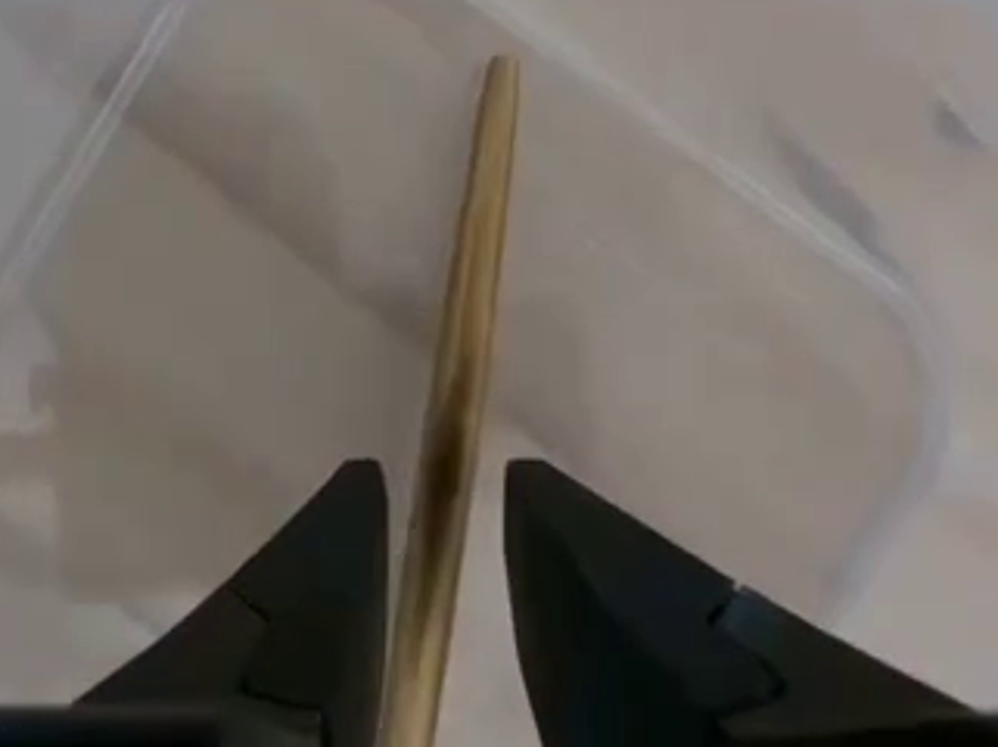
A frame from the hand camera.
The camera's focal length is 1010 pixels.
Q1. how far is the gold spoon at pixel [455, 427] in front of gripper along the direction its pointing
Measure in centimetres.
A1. 1.8

